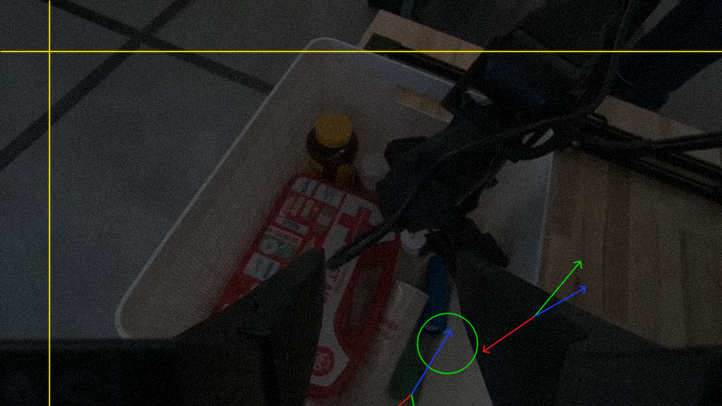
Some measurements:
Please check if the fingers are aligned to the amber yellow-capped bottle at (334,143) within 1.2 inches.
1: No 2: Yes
1
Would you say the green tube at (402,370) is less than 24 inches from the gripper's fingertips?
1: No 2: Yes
2
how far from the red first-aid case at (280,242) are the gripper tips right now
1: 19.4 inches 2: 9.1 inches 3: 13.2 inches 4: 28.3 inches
3
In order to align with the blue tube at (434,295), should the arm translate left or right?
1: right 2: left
1
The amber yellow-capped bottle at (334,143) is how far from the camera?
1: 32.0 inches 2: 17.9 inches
2
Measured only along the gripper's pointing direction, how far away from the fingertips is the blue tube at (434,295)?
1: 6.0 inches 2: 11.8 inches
2
